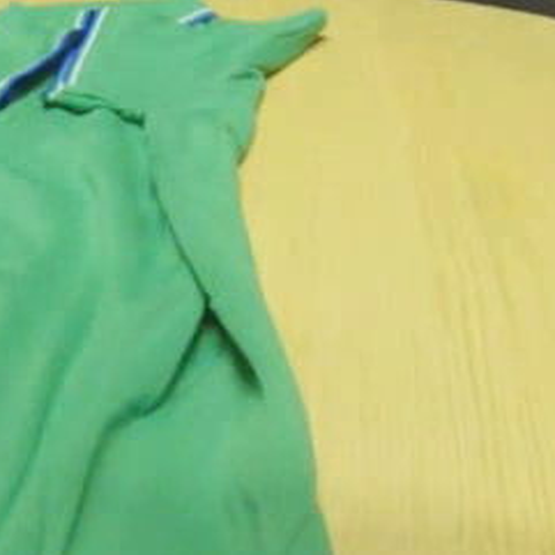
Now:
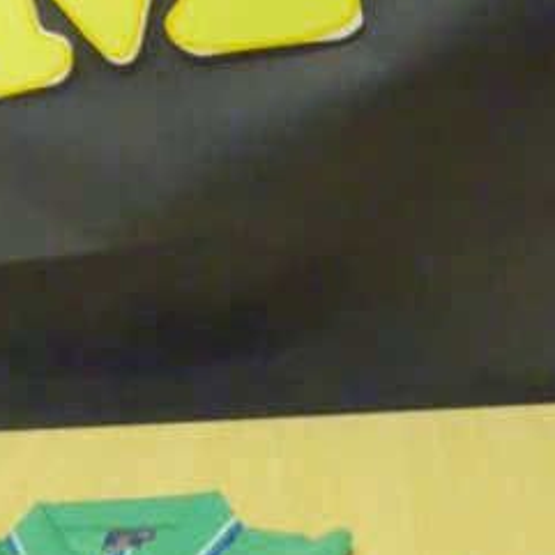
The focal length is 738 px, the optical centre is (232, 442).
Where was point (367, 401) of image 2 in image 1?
out of view
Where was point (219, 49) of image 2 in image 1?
out of view
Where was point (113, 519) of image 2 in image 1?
[88, 20]
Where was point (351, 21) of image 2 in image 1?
out of view
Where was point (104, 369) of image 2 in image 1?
out of view
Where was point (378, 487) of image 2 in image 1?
[348, 22]
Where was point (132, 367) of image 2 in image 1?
out of view
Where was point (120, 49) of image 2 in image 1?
out of view
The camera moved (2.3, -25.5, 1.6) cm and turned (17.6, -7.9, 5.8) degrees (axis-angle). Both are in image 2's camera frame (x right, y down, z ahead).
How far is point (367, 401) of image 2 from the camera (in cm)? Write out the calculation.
Same point in image 1: out of view, so can't triangulate
Estimated depth ≈ 65.4 cm
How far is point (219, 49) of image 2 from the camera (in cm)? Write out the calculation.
Same point in image 1: out of view, so can't triangulate
Estimated depth ≈ 48.0 cm
